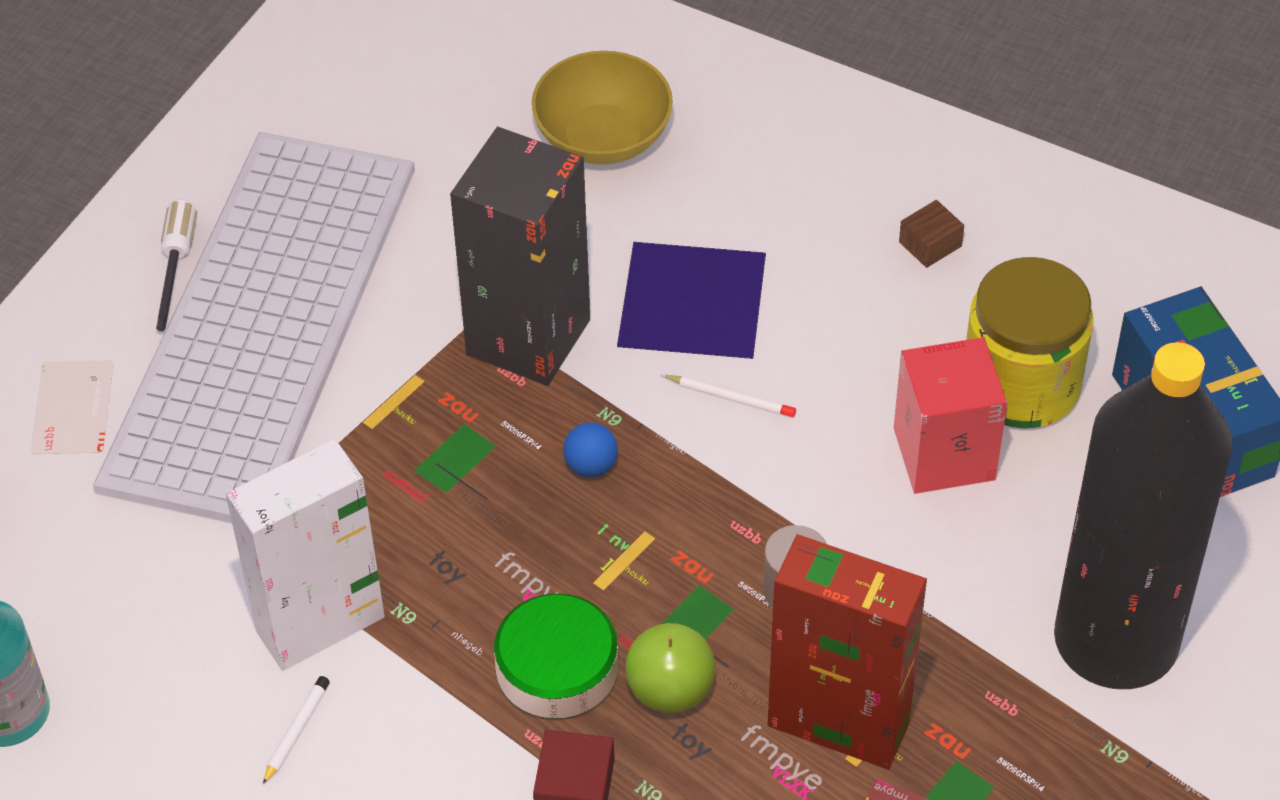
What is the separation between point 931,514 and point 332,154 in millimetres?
566

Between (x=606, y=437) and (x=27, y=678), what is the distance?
0.443 metres

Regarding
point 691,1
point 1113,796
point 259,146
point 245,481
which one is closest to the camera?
point 1113,796

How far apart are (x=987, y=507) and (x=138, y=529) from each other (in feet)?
2.013

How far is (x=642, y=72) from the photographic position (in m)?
2.256

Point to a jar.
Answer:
(1034,336)

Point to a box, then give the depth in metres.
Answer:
[307,553], 1.872 metres

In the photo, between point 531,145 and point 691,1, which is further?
point 691,1

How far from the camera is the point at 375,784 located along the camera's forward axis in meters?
1.901

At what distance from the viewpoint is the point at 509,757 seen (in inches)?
75.30

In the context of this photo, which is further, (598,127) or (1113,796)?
(598,127)

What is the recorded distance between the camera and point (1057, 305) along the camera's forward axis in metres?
2.014

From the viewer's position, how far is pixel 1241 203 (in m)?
3.315

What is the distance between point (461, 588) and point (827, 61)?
58.5cm

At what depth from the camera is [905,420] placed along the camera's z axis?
202.7 cm

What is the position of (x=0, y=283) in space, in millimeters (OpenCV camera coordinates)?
(-742, -135, 3264)

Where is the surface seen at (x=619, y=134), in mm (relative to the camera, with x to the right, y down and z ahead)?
(-16, -213, 2252)

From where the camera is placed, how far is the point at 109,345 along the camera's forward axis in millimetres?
2133

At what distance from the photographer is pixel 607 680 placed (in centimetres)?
192.2
